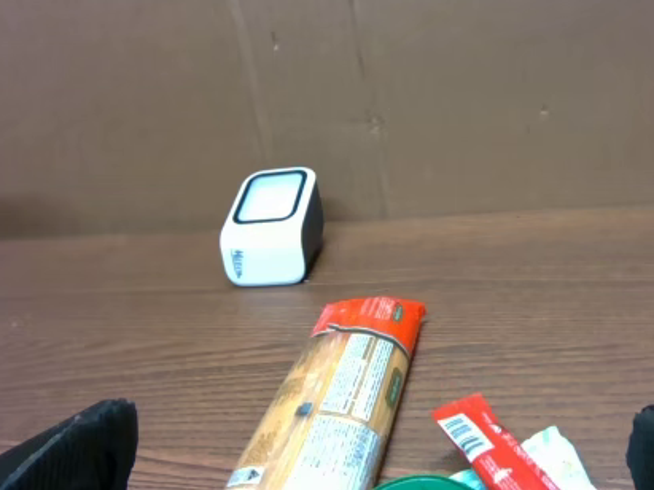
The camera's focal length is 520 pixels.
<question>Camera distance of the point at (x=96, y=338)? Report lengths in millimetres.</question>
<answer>Approximately 529 mm.</answer>
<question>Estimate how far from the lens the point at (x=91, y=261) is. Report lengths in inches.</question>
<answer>Its depth is about 28.2 in.</answer>
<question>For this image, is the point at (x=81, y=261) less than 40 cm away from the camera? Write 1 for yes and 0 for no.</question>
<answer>0</answer>
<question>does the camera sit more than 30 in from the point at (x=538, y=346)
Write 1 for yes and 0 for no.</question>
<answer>0</answer>
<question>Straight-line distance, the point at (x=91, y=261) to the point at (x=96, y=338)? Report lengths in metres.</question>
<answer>Somewhere around 0.216 m.</answer>
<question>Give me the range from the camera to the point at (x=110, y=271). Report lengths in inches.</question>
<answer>26.6 in, roughly.</answer>
